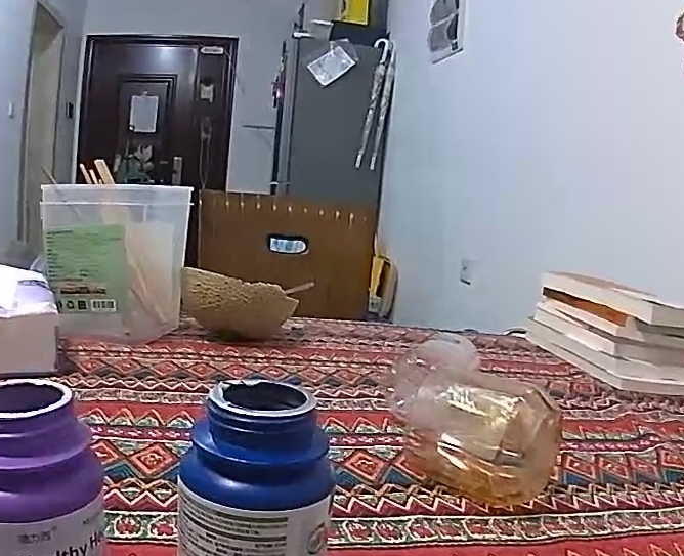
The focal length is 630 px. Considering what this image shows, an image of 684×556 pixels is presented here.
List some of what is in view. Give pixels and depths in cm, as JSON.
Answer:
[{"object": "blue bottle", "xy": [253, 510], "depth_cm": 21.2}, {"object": "purple bottle", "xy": [31, 515], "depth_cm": 18.4}]

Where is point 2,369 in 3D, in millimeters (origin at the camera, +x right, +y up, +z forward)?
(-305, -70, 507)

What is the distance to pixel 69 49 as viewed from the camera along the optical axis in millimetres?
4171

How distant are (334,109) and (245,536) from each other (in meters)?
3.240

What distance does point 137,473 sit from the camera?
364 millimetres

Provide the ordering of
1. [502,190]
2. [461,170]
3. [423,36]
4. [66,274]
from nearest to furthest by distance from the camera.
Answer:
[66,274]
[502,190]
[461,170]
[423,36]

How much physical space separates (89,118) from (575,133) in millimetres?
4076

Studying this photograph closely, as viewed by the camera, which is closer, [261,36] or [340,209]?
[340,209]

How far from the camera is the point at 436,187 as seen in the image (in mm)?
2601

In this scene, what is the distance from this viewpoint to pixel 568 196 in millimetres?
1618

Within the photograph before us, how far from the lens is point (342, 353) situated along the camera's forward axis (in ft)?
2.364

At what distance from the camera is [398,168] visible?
311.1cm

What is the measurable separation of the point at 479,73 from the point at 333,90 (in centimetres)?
122.1

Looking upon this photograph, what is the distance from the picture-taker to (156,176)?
4814mm

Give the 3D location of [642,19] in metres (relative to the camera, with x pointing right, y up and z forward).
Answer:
(0.703, 0.648, 1.288)

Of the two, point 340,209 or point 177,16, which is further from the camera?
point 177,16

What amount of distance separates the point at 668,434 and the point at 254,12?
16.066 feet

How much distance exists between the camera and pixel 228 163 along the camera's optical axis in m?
4.919
